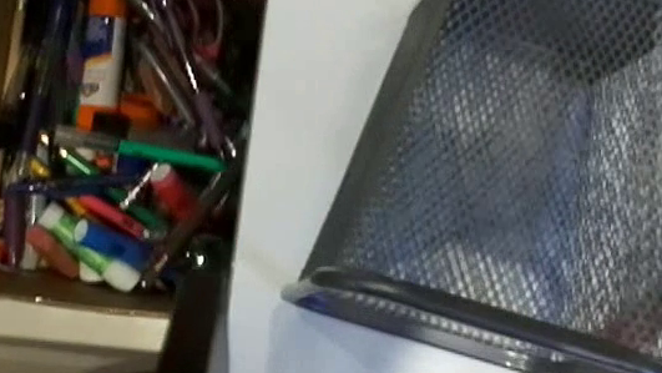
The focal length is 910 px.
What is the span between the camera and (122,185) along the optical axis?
633 mm

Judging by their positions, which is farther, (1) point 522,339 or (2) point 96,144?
(2) point 96,144

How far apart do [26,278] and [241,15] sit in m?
0.24

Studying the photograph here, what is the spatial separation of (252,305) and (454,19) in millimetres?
125

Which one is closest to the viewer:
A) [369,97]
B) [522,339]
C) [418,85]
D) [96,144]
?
[522,339]

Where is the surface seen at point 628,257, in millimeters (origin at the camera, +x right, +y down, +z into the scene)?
(79, 19, 246)

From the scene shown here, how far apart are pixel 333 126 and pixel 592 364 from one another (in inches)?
5.03

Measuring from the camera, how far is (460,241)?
0.786 feet

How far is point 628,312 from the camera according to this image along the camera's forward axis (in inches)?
9.47

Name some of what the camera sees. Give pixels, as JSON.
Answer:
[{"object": "grey wire-mesh basket", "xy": [514, 151]}]

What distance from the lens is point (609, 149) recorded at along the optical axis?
0.849 feet

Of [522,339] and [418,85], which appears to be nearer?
[522,339]

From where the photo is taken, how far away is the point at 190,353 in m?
0.13

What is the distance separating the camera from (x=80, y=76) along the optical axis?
635mm

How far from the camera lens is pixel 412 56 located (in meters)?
0.28

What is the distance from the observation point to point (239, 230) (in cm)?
31.9

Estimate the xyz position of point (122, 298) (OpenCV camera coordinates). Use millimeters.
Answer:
(-144, 78, 626)

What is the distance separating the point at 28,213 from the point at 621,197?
0.47 m
